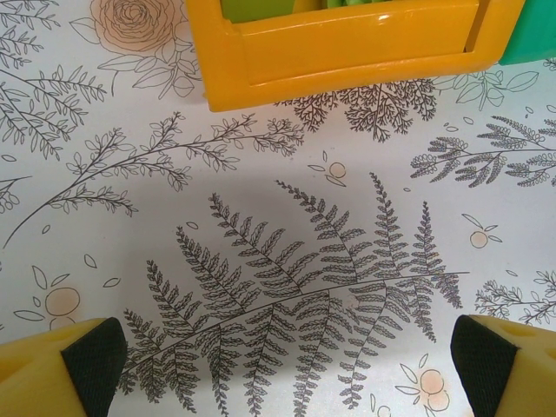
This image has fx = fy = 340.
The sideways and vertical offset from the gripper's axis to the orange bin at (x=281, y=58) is 2 mm to the left and 68 mm up.
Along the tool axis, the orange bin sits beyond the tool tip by 60 mm.
